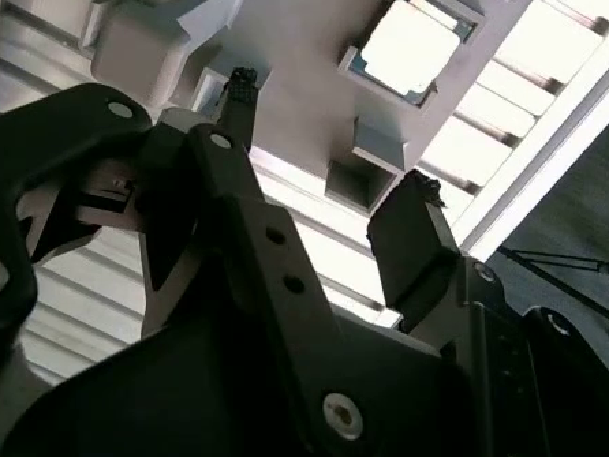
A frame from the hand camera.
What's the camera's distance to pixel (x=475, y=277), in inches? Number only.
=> 4.7
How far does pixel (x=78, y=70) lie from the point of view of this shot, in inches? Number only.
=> 13.6
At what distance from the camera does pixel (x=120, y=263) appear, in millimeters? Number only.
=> 430
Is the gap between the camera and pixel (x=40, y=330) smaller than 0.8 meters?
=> Yes
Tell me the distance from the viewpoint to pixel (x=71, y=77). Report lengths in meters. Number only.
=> 0.348
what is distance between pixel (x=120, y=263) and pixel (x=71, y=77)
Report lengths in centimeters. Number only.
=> 15.3
